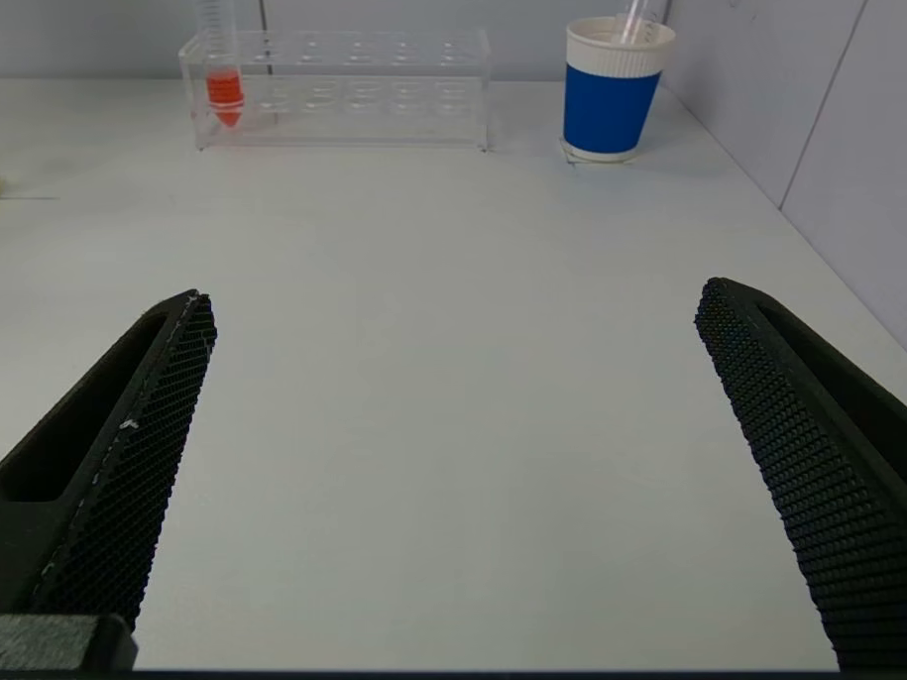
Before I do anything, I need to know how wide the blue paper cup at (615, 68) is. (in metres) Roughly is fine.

0.06 metres

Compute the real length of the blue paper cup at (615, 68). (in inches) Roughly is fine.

4 inches

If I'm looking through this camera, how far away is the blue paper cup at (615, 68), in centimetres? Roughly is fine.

45 centimetres

